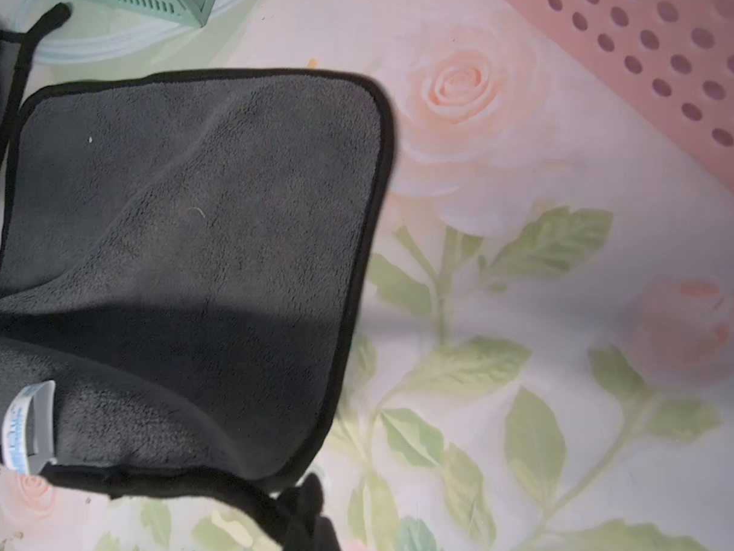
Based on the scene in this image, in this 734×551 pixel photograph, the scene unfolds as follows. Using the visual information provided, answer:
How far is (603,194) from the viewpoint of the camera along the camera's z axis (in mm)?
219

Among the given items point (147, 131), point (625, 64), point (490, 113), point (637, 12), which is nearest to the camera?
point (637, 12)

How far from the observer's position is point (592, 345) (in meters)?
0.210

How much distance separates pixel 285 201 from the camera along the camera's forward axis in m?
0.241

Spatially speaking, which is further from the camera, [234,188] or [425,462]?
[234,188]

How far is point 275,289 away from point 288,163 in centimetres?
7.1

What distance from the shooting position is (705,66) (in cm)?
17.5

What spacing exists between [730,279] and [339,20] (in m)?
0.233

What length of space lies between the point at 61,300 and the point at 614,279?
0.324m

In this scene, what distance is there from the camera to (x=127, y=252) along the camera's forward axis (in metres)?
0.246

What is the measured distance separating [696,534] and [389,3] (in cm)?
28.9

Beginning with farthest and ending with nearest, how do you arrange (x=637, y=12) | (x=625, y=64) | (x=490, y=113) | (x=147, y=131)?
(x=147, y=131) > (x=490, y=113) > (x=625, y=64) > (x=637, y=12)

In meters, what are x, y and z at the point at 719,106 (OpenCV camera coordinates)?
(0.131, -0.059, 0.183)

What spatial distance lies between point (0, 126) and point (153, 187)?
0.173m

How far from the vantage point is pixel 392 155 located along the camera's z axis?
23.9cm

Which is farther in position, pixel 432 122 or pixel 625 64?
pixel 432 122

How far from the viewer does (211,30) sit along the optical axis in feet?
0.896

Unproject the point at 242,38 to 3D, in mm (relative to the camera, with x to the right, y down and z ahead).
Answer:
(-84, -145, 267)

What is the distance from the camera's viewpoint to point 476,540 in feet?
0.674

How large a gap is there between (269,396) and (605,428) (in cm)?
16.4

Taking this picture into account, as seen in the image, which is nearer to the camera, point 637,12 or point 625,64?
point 637,12

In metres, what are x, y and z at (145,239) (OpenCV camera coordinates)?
(-0.145, -0.022, 0.246)

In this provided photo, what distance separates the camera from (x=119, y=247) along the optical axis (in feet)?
0.813
